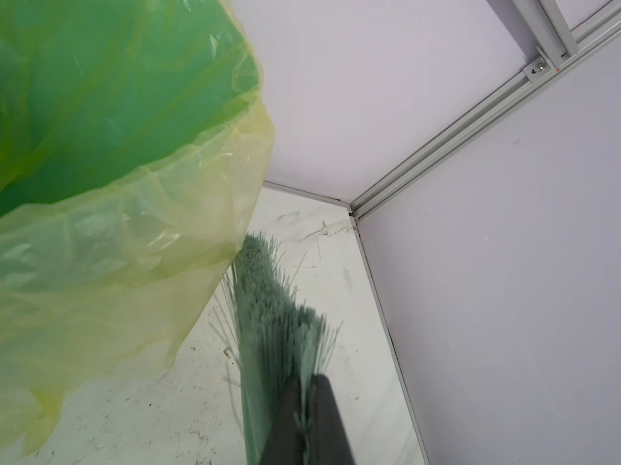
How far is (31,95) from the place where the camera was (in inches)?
9.05

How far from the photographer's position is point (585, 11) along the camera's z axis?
0.41 m

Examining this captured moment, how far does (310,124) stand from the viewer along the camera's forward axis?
47.2 cm

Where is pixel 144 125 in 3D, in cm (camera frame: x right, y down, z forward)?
(-10.8, -6.6, 21.4)

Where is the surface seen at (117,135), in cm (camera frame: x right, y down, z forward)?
(-13.4, -6.3, 22.8)

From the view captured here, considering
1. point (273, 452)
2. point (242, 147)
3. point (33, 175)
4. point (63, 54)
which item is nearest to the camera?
point (273, 452)

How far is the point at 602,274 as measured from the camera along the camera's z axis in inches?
16.37

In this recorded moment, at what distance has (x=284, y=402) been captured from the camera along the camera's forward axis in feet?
0.28

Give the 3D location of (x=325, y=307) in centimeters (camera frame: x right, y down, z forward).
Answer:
(2.1, 9.9, 49.5)

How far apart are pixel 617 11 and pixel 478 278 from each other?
1.212 ft

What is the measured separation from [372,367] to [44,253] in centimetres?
48.5

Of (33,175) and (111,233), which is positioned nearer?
(111,233)

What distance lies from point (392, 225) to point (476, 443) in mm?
342

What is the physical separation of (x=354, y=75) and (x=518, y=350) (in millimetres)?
416

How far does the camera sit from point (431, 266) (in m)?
0.58

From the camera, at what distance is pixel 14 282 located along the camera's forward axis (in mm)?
74

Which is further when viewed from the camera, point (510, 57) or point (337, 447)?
point (510, 57)

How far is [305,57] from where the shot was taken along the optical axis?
37.7 cm

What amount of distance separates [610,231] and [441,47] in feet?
0.97

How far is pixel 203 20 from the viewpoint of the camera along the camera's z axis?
0.566 feet

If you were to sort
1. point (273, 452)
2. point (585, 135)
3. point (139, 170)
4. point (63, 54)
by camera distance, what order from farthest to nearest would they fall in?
point (585, 135) → point (63, 54) → point (139, 170) → point (273, 452)

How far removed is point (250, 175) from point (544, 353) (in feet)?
1.62
